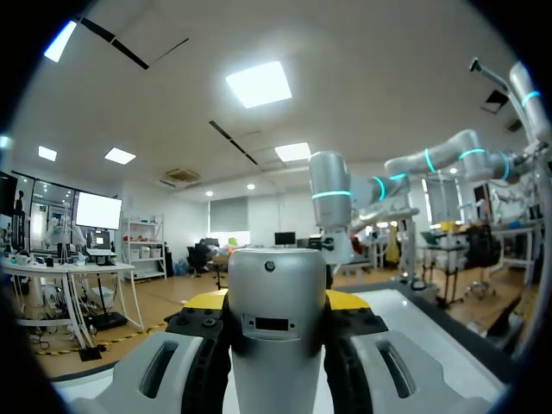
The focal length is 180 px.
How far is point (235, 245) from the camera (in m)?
2.434
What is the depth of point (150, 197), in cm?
410.0
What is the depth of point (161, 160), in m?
3.042
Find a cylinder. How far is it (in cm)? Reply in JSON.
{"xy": [330, 177], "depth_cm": 42.5}
